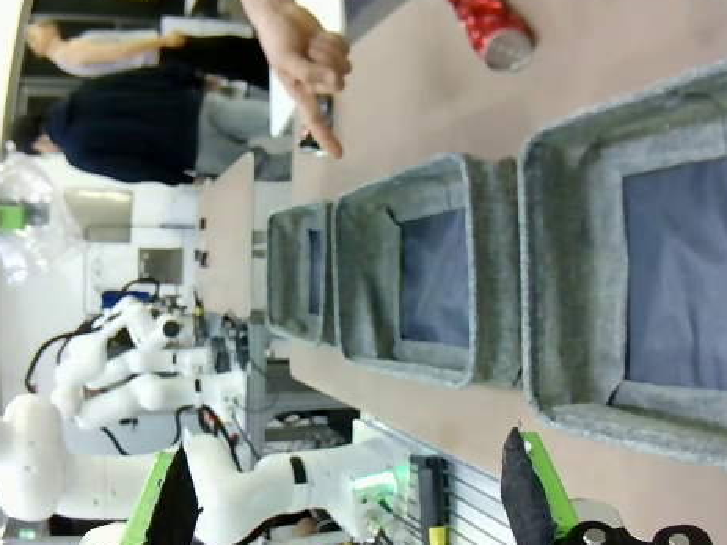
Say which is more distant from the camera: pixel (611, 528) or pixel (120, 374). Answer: Pixel (120, 374).
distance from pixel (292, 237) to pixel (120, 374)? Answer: Approx. 138.9 cm.
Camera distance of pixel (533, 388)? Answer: Approx. 41.6 cm.
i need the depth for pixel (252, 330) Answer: Approx. 201.3 cm.
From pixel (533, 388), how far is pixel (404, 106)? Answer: Approx. 48.4 cm.
